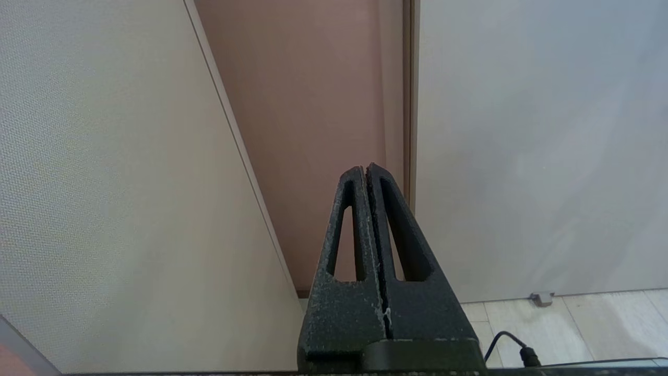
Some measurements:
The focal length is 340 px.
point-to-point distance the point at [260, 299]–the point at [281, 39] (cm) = 42.3
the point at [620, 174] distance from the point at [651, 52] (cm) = 20.2
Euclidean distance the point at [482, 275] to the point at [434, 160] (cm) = 32.3
